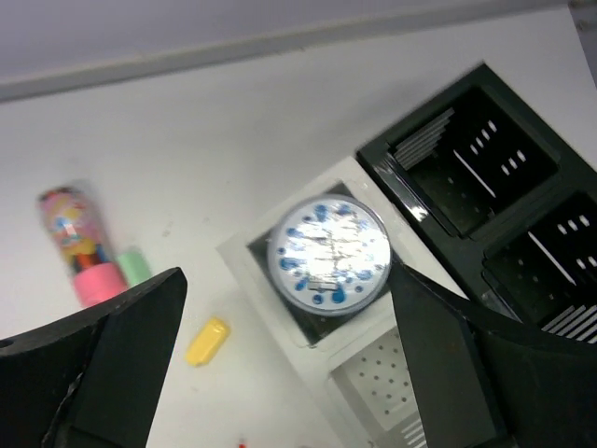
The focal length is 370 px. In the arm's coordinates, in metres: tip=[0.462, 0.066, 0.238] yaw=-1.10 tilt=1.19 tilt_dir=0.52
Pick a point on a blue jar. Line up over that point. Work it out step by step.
Blue jar: at (328, 252)
Spot straight below the gripper: (300, 288)
Gap right in the image ~ 0.015 m
Gap up in the image ~ 0.018 m
Image right, in the arm's axes = (cos(yaw), sin(yaw)) = (cos(-1.10), sin(-1.10)) = (0.454, -0.891)
Image up, in the arm's axes = (-sin(yaw), cos(yaw)) = (0.891, 0.454)
Move = gap right * image right + gap up * image up = 0.015 * (0.454, -0.891) + 0.018 * (0.891, 0.454) = (0.023, -0.005) m
Goal = tip + move = (0.462, 0.066) + (0.023, -0.005) = (0.485, 0.061) m
Distance to move = sqrt(0.023**2 + (-0.005)**2) = 0.024 m
Lined up already (within 0.02 m)? 0.024 >= 0.02, so no
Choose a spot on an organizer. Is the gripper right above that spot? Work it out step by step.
Organizer: at (373, 383)
Spot straight below the gripper: (300, 288)
Gap right in the image ~ 0.042 m
Gap up in the image ~ -0.059 m
Image right, in the arm's axes = (cos(yaw), sin(yaw)) = (cos(-1.10), sin(-1.10)) = (0.454, -0.891)
Image up, in the arm's axes = (-sin(yaw), cos(yaw)) = (0.891, 0.454)
Move = gap right * image right + gap up * image up = 0.042 * (0.454, -0.891) + (-0.059) * (0.891, 0.454) = (-0.034, -0.064) m
Goal = tip + move = (0.462, 0.066) + (-0.034, -0.064) = (0.428, 0.002) m
Distance to move = sqrt((-0.034)**2 + (-0.064)**2) = 0.072 m
Lined up (within 0.02 m)? 0.072 >= 0.02, so no
